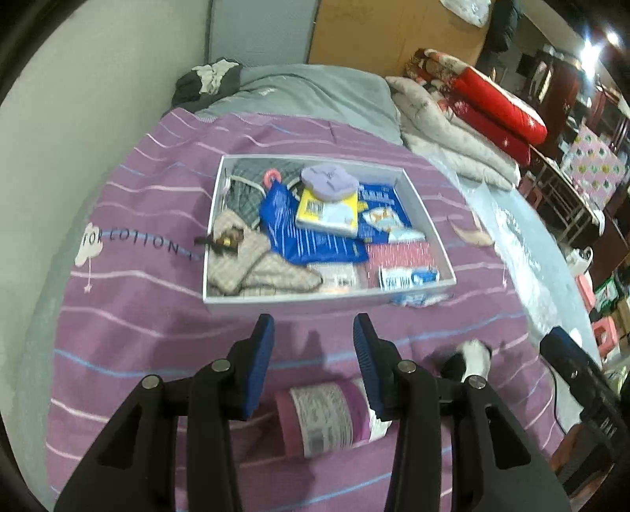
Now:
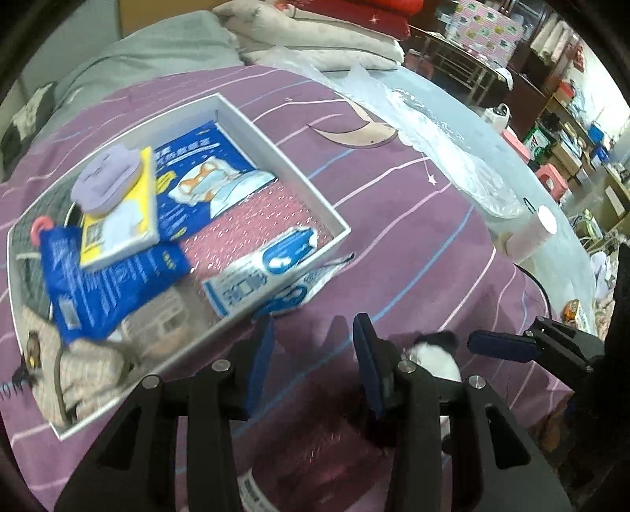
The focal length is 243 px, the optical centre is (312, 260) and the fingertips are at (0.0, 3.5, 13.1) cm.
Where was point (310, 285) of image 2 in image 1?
[427, 298]
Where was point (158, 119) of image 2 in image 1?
[366, 166]
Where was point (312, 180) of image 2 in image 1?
[445, 249]
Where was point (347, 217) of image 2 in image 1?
[456, 275]
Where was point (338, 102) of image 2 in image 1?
[466, 209]
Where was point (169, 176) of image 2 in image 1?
[364, 204]
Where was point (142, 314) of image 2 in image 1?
[326, 269]
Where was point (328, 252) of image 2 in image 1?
[442, 287]
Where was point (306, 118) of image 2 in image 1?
[446, 211]
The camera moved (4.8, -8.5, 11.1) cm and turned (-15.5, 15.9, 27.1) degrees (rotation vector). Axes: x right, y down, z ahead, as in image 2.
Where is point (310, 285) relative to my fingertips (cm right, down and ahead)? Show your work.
In image 1: (427, 298)
Lens distortion: small
Without the rotation = (427, 298) rotated by (15.5, -15.9, -27.1) degrees = (345, 196)
Shift in y = 196 - 285 = -89 px
Pixels from centre = 196 - 260 = -64 px
Depth = (focal length * move down - pixels from centre * move ahead) / shift = (243 * (-8.5) - (-64) * 11.1) / (-89) = (-2065.5 - (-710.4)) / (-89) = -1355.1 / (-89) = 15.2 cm
Right of the camera = (x - centre x) * depth / focal length = (310 - 312) * 15.2 / 243 = -0.1 cm
Down from the camera = (y - centre y) * depth / focal length = (285 - 260) * 15.2 / 243 = 1.6 cm
From the fingertips = (right, down, depth) - fingertips = (-0.1, 1.6, 15.2) - (0.0, 3.5, 13.1) = (-0.1, -1.9, 2.1) cm
If I closed now, would that point be between the fingertips? no
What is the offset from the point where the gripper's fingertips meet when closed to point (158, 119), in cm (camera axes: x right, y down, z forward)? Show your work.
In image 1: (366, 166)
Lens distortion: too large to triangulate
Estimated depth ~ 16.1 cm
Right of the camera ~ -14.2 cm
Down from the camera ~ -13.0 cm
From the fingertips = (right, down, depth) - fingertips = (-14.2, -13.0, 16.1) - (0.0, 3.5, 13.1) = (-14.2, -16.5, 3.0) cm
If I closed now, would that point be between the fingertips? no
